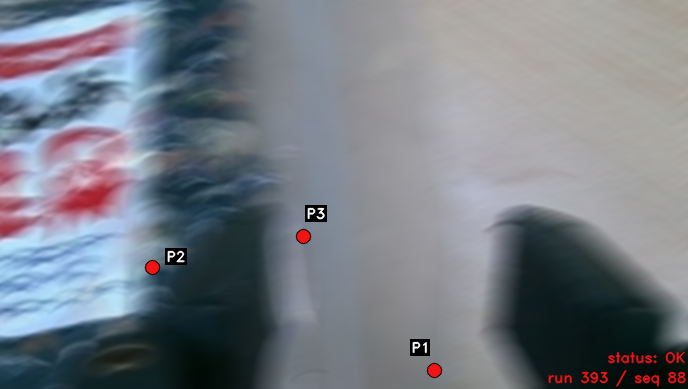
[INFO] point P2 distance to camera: 144 mm
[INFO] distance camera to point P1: 143 mm
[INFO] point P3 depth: 160 mm
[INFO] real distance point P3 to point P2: 39 mm
